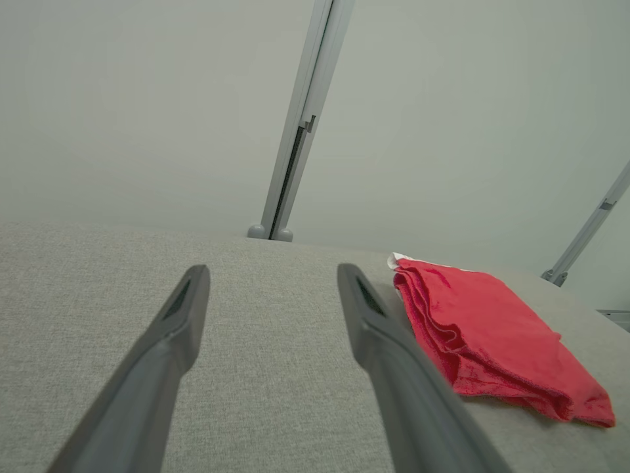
Is the point at (434, 33) nearer to the camera than the point at (441, 167), or the other way round?
Answer:
point at (434, 33)
Find the distance between the point at (552, 129) and the camera. [mm] Just the number.
Answer:
863
How far from the camera would you say the point at (409, 205) is in mm? Just the number.
Answer:
854
